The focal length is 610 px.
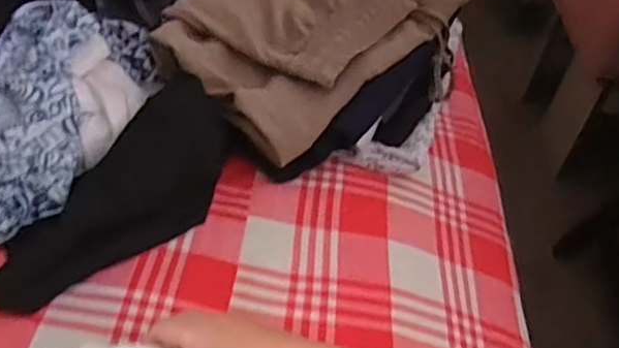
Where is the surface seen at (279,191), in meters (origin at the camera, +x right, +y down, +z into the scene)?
(-0.030, 0.019, 0.602)

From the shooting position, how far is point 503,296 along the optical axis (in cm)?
58.7

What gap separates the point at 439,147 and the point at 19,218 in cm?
45.8

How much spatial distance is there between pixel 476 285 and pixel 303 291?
177 millimetres

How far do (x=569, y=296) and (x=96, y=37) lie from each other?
1.001m

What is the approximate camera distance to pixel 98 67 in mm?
609

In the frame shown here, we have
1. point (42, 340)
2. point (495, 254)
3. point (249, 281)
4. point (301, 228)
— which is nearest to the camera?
point (42, 340)

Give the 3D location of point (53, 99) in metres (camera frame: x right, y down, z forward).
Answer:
(-0.231, -0.066, 0.548)

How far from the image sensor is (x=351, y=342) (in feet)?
1.574

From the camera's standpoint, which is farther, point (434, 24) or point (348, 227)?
point (434, 24)

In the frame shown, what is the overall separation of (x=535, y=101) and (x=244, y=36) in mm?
1137

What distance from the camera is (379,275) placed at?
1.764 ft

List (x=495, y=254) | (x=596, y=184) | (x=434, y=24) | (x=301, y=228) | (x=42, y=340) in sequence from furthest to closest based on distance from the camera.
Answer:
1. (x=596, y=184)
2. (x=434, y=24)
3. (x=495, y=254)
4. (x=301, y=228)
5. (x=42, y=340)

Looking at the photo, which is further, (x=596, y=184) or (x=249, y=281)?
(x=596, y=184)

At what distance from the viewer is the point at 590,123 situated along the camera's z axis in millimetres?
1284

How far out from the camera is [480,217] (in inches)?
25.96

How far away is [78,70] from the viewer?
1.935 feet

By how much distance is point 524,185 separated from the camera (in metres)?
1.471

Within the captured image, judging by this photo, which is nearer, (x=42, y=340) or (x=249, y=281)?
(x=42, y=340)

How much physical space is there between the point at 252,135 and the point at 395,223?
0.163 meters

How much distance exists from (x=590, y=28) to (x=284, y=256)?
0.973 metres

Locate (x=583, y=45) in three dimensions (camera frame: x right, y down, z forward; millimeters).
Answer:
(546, -251, 1259)

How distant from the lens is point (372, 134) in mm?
651
